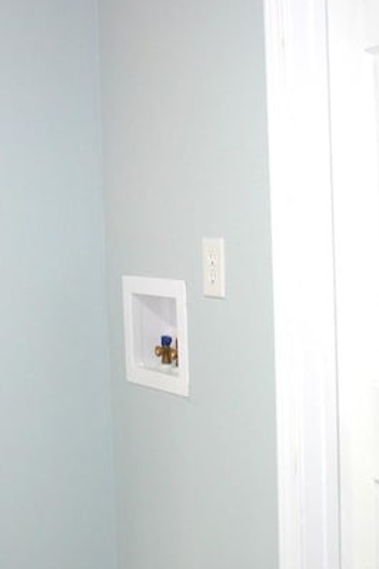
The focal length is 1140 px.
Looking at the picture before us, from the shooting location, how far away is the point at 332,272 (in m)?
2.31

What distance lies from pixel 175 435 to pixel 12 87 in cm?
96

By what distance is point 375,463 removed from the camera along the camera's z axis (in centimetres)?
225

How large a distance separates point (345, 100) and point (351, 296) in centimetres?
39

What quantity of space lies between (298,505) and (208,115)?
0.86 m

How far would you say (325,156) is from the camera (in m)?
2.29

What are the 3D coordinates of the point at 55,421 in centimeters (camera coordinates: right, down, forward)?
(-35, 35, 294)

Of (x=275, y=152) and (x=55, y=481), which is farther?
(x=55, y=481)

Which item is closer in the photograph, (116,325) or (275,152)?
(275,152)

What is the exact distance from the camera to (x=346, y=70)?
7.31 feet

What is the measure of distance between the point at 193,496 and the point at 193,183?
0.73m

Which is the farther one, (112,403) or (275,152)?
(112,403)

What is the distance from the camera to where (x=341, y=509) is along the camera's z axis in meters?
2.35

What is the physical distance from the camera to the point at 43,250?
291 centimetres

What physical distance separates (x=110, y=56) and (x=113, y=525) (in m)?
1.23

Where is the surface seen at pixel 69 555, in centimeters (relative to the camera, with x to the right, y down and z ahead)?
(-31, 70, 299)

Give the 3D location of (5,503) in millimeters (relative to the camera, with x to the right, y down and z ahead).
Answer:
(-469, 556, 2897)

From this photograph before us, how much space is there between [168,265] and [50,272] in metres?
0.37

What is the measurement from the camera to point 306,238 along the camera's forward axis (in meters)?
2.29

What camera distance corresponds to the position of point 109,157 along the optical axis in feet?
9.61

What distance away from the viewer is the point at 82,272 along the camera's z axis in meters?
2.96
